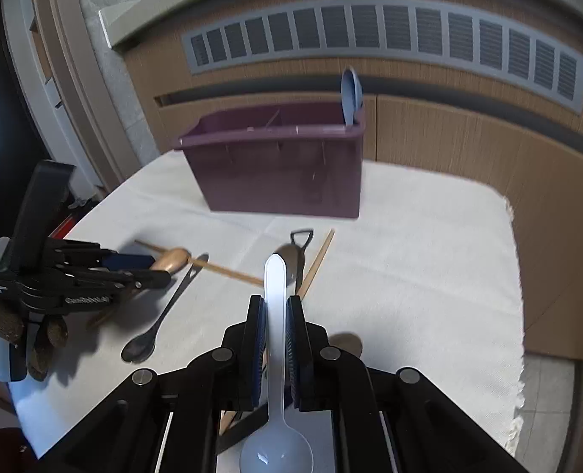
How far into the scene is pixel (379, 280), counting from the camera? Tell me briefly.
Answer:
20.8 centimetres.
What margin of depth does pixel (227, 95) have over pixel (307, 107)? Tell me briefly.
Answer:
It's 12.2 centimetres deeper.
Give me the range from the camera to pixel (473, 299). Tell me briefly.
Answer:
Somewhere near 17.6 centimetres.
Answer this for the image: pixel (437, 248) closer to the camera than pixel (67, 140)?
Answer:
yes
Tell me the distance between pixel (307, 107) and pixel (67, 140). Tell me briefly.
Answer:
They're about 174.9 centimetres apart.
